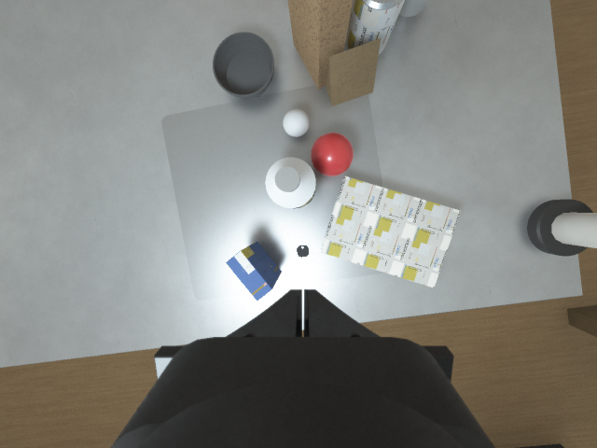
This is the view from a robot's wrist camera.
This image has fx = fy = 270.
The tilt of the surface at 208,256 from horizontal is 0°.
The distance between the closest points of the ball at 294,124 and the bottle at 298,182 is 4.8 cm.
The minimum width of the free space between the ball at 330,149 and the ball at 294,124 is 2.5 cm.
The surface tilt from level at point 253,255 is 90°.
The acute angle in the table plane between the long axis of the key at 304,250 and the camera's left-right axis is 84°.
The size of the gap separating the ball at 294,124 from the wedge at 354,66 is 4.7 cm.
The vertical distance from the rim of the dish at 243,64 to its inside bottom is 3.3 cm.
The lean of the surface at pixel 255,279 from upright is 89°.
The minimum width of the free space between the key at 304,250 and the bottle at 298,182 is 6.4 cm.
